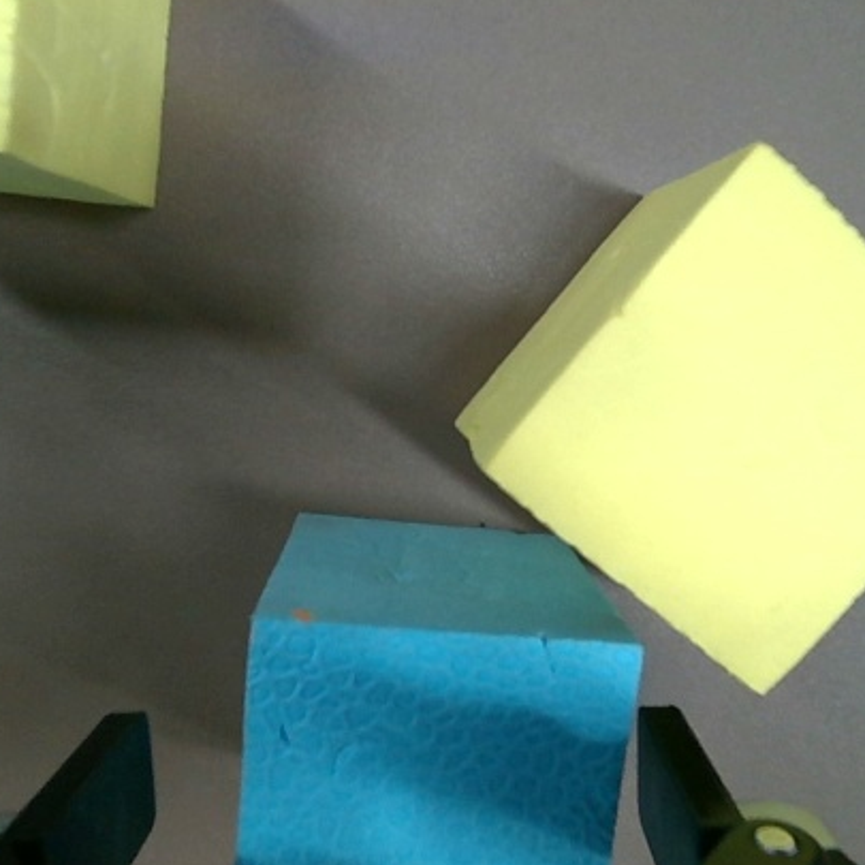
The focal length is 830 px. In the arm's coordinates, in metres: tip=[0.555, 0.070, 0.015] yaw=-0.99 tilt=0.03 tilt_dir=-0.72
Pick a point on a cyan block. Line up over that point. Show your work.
Cyan block: at (436, 748)
Where the gripper would land: (396, 720)
Error right in the picture: about 0.007 m
Error up in the picture: about 0.017 m, ignoring height (the point only appears below the landing spot because of the viewpoint)
Picture right, in the arm's axes = (cos(yaw), sin(yaw)) = (cos(-0.99), sin(-0.99)) = (0.549, -0.836)
Picture up, in the arm's axes = (-sin(yaw), cos(yaw)) = (0.836, 0.549)
Move = error right * picture right + error up * picture up = 0.007 * (0.549, -0.836) + 0.017 * (0.836, 0.549) = (0.018, 0.003) m
New position = tip + move = (0.555, 0.070) + (0.018, 0.003) = (0.573, 0.073) m
Distance to move = sqrt(0.018^2 + 0.003^2) = 0.018 m
Lined up already (within 0.02 m)? 0.018 < 0.02, so yes
